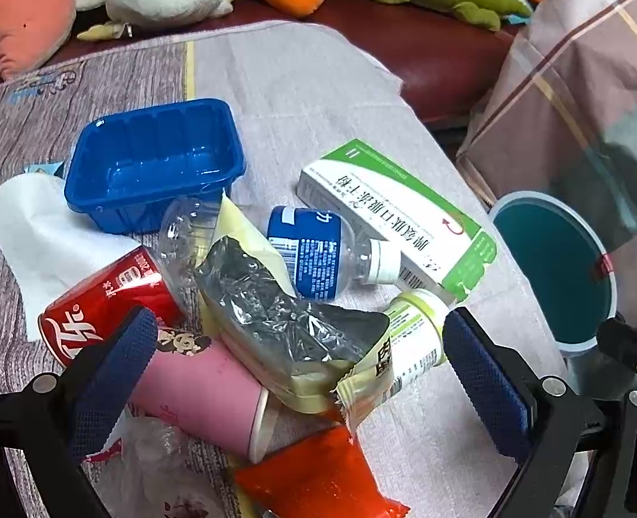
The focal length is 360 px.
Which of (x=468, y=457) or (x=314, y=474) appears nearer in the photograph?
(x=314, y=474)

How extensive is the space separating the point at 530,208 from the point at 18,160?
26.78 inches

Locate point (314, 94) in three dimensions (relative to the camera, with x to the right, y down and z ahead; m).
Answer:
(-0.003, -0.193, 0.388)

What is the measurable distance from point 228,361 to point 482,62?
814 mm

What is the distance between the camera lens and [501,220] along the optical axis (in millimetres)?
443

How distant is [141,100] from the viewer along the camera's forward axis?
1.198 ft

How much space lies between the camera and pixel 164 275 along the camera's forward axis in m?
0.206

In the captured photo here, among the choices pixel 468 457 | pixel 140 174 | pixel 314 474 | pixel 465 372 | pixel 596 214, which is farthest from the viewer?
pixel 596 214

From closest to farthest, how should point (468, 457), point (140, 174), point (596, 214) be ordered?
point (468, 457) < point (140, 174) < point (596, 214)

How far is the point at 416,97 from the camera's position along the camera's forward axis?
61.6 centimetres

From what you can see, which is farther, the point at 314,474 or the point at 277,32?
the point at 277,32

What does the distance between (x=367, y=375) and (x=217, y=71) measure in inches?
16.54

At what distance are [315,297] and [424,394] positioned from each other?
4.15 inches

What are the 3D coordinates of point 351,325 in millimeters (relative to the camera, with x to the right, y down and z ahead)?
(13, 27, 141)

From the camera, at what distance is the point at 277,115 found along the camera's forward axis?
1.186 ft

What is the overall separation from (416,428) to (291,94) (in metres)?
0.367

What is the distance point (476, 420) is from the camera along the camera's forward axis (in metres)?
0.222

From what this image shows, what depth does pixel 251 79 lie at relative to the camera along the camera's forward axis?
39.5 centimetres

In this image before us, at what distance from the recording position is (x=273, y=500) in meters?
0.153

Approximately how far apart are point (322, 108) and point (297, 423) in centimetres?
32.1

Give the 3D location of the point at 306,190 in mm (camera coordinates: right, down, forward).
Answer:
(-10, -57, 292)

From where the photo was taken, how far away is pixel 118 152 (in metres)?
0.297
